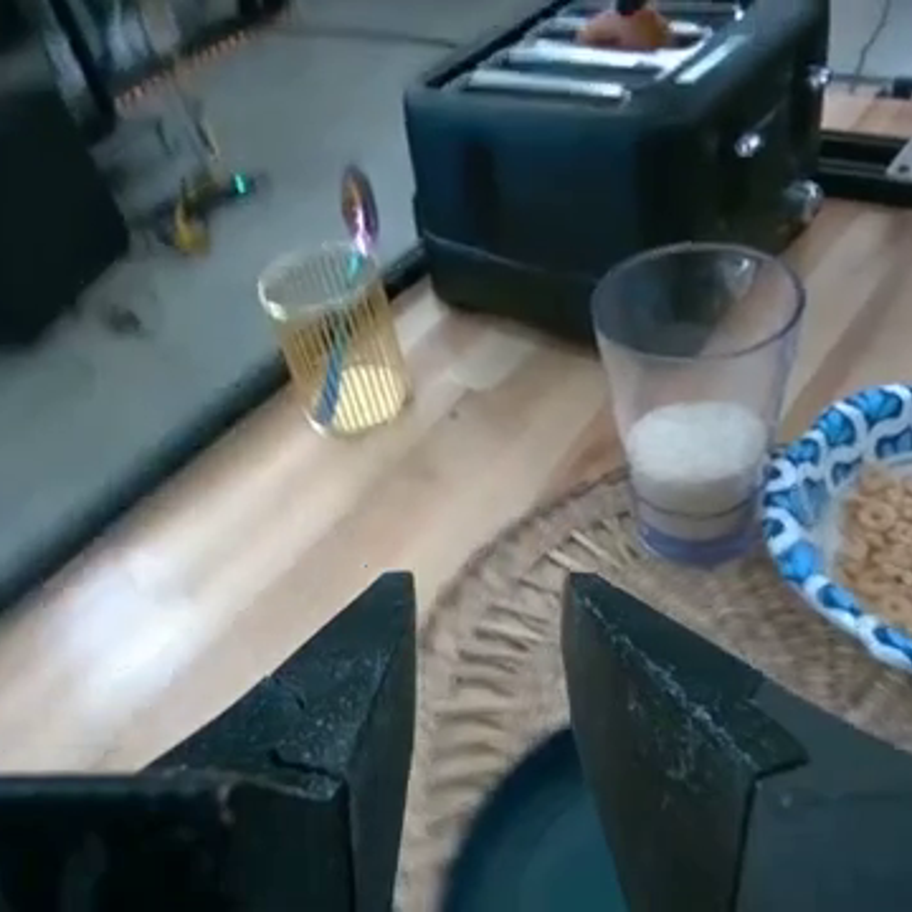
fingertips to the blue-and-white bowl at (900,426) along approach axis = 306 mm
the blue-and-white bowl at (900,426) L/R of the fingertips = right
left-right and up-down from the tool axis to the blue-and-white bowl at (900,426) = 239 mm right, then 70 mm down
